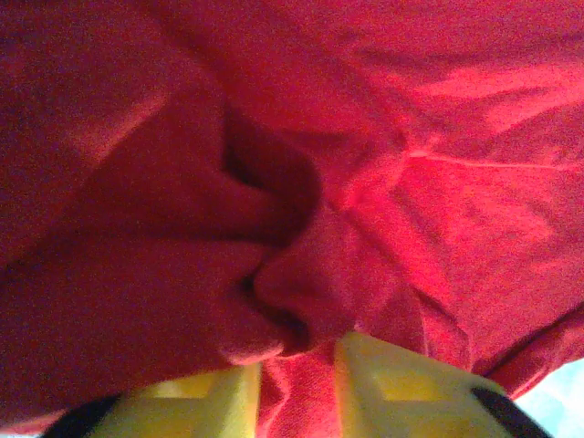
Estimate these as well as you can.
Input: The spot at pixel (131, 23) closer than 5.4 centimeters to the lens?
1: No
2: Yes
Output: 1
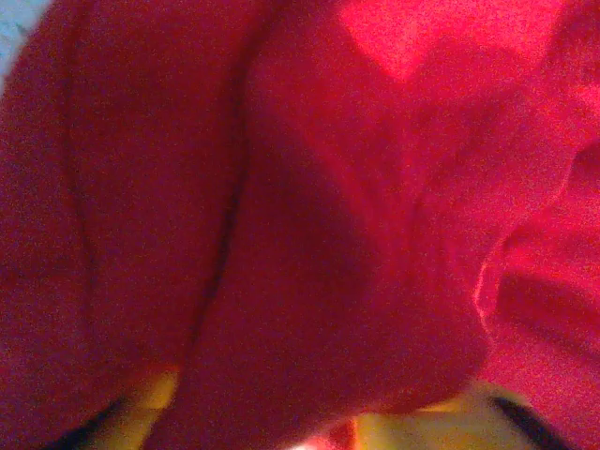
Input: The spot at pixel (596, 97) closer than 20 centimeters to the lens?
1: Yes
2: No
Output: 1
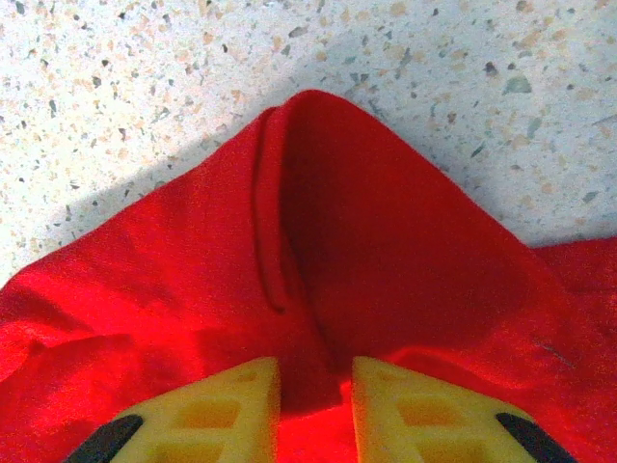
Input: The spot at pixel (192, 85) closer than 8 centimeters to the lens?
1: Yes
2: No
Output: 2
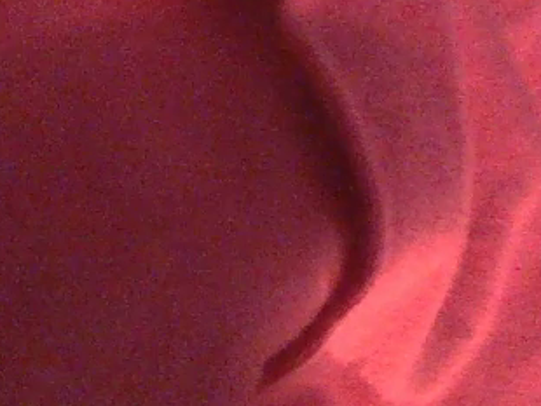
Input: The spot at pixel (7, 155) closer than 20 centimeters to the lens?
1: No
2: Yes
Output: 2
